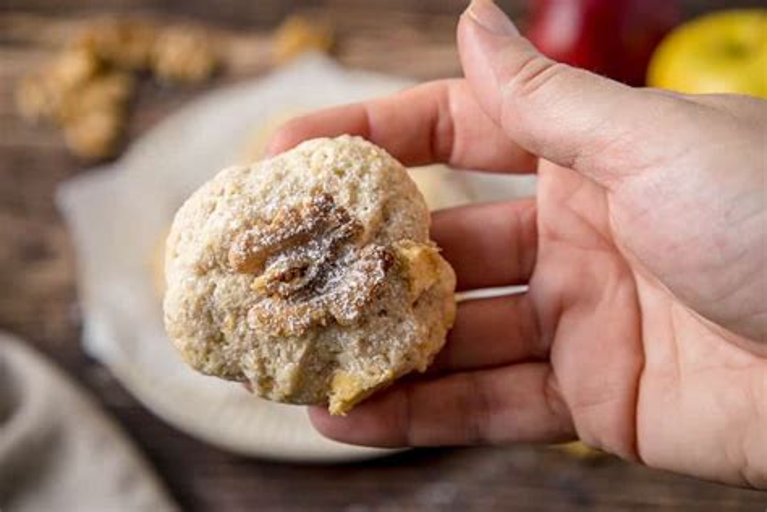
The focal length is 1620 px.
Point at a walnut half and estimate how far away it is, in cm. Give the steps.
Location: (309, 268)
Edge pixels: (235, 271), (392, 255)
Apparent span = √((392 - 235)² + (271 - 255)²) = 158 px
Actual span ≈ 3.5 cm
Depth = focal length × actual span / apparent span = 1620 × 3.5 / 158 = 35.9 cm
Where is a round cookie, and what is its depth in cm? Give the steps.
Location: (309, 276)
Edge pixels: (167, 279), (452, 269)
Apparent span = √((452 - 167)² + (279 - 269)²) = 285 px
Actual span ≈ 6.5 cm
Depth = focal length × actual span / apparent span = 1620 × 6.5 / 285 = 36.9 cm
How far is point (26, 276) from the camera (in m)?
0.534
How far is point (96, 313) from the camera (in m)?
0.509
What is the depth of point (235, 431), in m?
0.483
